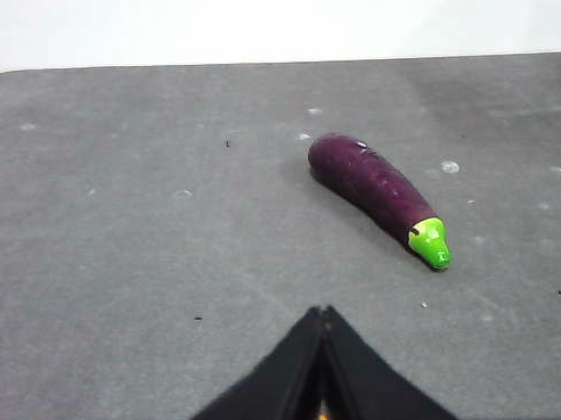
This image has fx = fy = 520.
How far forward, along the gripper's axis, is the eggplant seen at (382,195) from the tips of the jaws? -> Approx. 24.3 centimetres
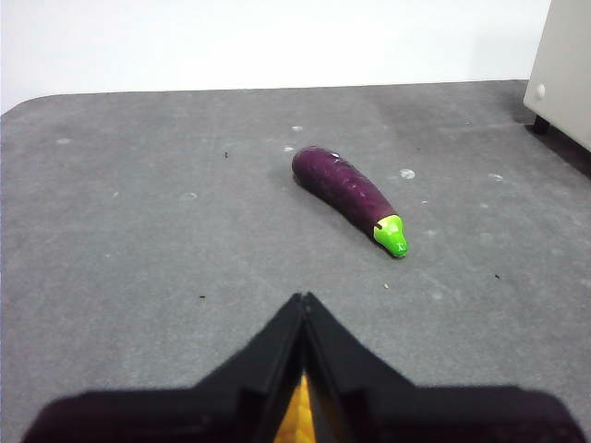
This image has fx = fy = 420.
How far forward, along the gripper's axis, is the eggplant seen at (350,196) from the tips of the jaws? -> Approx. 24.5 centimetres
